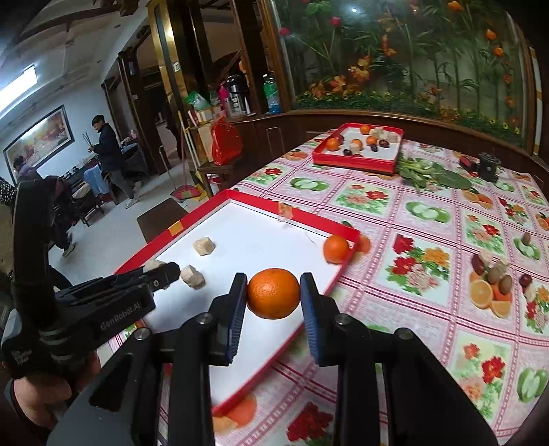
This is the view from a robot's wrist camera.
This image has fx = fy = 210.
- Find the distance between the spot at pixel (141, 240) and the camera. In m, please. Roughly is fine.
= 1.68
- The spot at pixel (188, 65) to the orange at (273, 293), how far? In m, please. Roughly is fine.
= 2.16
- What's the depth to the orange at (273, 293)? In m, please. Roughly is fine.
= 0.10
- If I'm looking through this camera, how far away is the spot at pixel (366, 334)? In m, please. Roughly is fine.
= 0.06
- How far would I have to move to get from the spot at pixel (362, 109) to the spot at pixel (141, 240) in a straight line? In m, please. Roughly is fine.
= 2.02
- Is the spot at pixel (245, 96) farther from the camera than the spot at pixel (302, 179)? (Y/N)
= Y
